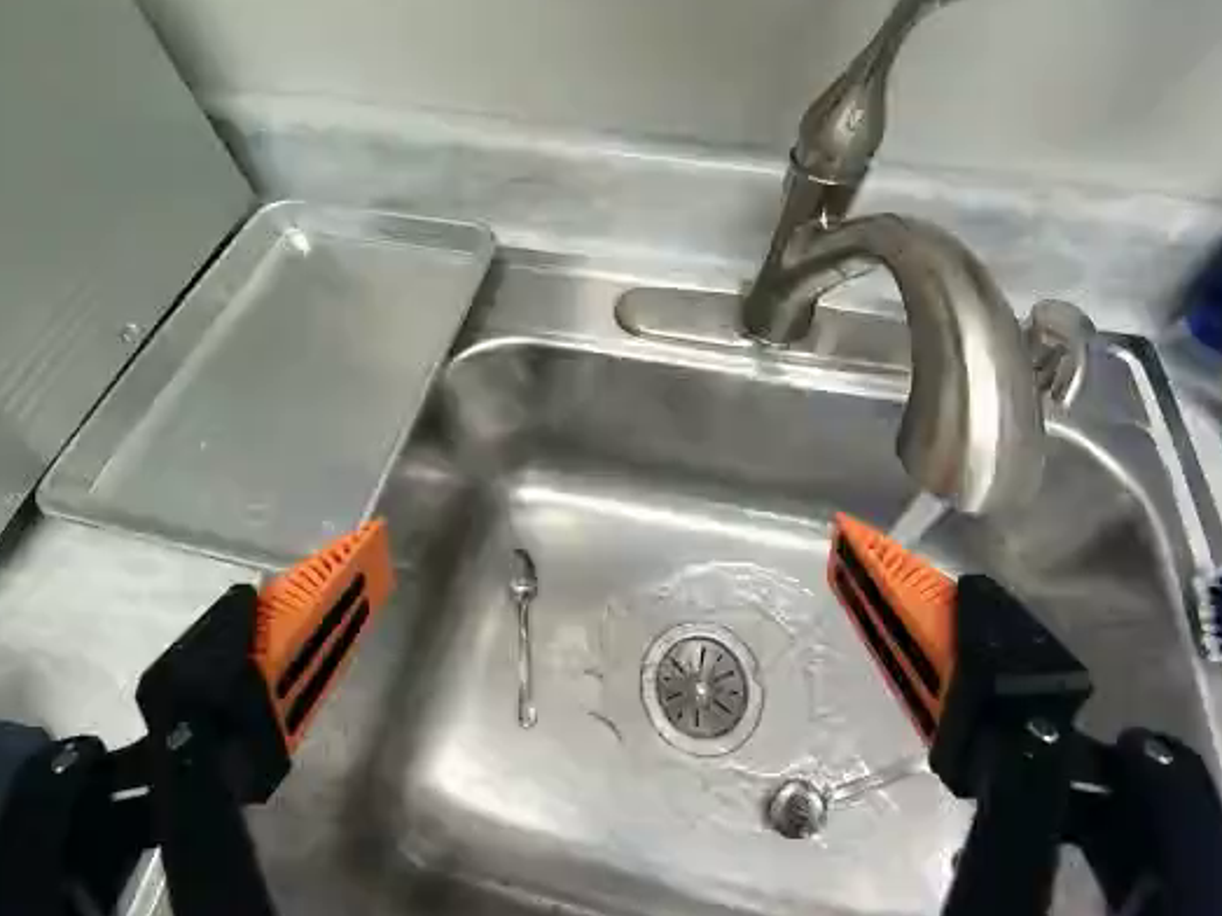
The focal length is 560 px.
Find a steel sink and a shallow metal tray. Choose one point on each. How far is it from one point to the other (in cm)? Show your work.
Steel sink: pixel (585, 828), depth ~ 46.6 cm
Shallow metal tray: pixel (269, 391), depth ~ 44.4 cm
Difference in the image plane ~ 44.3 cm
Depth difference = 46.6 - 44.4 = 2.2 cm
Total distance = sqrt(difference in the image plane**2 + depth difference**2) = sqrt(44.3**2 + 2.2**2) = 44.4 cm
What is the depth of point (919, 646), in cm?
12.8
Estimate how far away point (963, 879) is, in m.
0.08
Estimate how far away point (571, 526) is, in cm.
58.8
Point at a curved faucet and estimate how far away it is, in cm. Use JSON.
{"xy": [959, 347], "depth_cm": 21.0}
